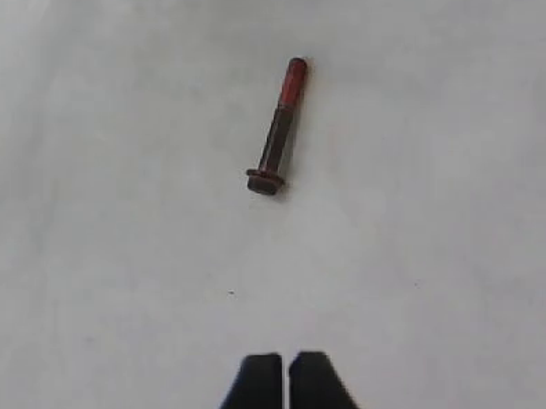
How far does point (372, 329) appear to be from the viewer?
1.037 feet

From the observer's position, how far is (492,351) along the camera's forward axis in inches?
11.40

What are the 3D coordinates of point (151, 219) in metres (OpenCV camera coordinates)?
(-0.069, 0.008, 0.389)

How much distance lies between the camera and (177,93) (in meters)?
0.394

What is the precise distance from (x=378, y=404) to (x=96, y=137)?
0.762ft

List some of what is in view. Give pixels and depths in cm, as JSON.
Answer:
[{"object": "loose copper bolt", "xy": [279, 125], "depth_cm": 34.6}]

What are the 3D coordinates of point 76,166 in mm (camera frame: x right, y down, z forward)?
(-122, -24, 423)

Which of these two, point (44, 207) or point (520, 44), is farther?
point (44, 207)

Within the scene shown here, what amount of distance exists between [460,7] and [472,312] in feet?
0.468

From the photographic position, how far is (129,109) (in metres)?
0.410

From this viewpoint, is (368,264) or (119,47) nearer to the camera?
(368,264)

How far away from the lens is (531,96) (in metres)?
0.299

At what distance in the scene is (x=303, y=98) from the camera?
354 mm

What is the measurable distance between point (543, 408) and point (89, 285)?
25.3cm

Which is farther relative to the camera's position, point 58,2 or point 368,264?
point 58,2

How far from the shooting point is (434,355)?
0.301 m

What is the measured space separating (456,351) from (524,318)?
0.105 ft

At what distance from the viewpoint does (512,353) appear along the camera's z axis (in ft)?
0.938
